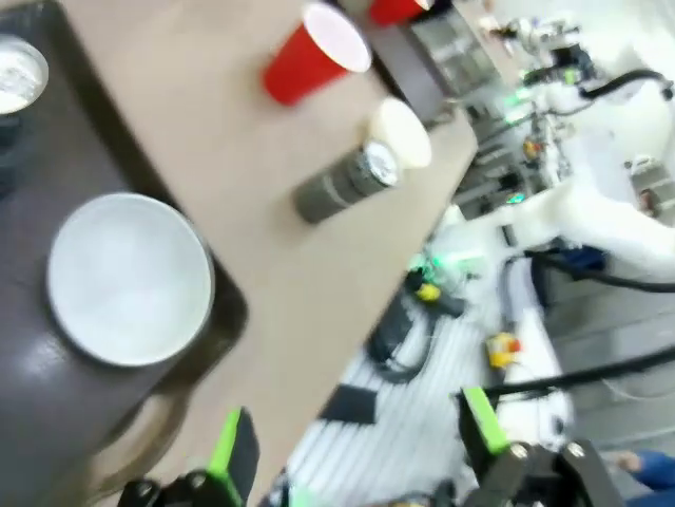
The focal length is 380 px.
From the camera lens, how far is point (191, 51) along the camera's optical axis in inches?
14.93

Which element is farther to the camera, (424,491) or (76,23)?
(424,491)

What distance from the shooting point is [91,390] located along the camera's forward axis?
23.0 cm

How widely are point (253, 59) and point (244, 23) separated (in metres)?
0.064

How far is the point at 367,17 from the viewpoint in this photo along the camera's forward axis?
0.658 meters

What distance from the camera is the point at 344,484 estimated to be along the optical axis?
60.4 centimetres

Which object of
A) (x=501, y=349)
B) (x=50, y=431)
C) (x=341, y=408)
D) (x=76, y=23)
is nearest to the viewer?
(x=50, y=431)

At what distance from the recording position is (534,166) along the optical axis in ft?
7.952

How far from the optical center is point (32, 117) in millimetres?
230

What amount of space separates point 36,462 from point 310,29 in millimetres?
451

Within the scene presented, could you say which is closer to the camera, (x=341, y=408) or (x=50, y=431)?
(x=50, y=431)

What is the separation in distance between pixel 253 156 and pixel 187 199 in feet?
0.348

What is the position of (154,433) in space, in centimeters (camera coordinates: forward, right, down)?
(25.6, -13.6, 13.4)

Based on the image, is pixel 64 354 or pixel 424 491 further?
pixel 424 491

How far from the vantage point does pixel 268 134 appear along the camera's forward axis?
1.433 ft

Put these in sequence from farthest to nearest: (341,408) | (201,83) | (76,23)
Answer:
(341,408) > (201,83) > (76,23)

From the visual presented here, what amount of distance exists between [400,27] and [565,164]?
2310mm

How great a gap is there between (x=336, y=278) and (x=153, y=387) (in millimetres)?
254

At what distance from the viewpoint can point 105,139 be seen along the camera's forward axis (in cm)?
27.6

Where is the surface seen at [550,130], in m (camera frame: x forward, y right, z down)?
(2.620, 1.790, -1.063)

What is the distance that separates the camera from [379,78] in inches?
25.88

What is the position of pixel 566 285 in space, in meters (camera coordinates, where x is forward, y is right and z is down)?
(3.787, 2.714, 0.273)

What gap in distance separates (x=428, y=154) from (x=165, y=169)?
1.408ft
